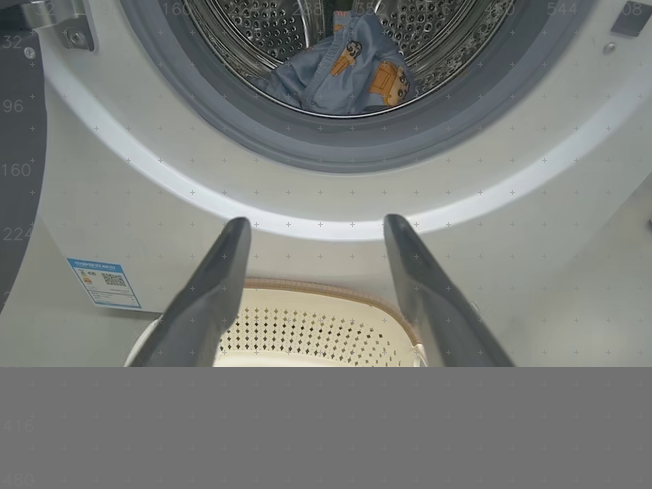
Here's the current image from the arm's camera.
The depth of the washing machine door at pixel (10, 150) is 17.7 cm.
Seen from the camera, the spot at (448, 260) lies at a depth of 35.3 cm.
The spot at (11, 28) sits 17.0 cm from the camera.
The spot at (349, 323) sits 40.1 cm from the camera.
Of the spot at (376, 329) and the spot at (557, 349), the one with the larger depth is the spot at (557, 349).
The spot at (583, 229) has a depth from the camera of 32.0 cm.
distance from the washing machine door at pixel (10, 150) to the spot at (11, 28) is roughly 6.9 cm
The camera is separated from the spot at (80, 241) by 35.0 cm.
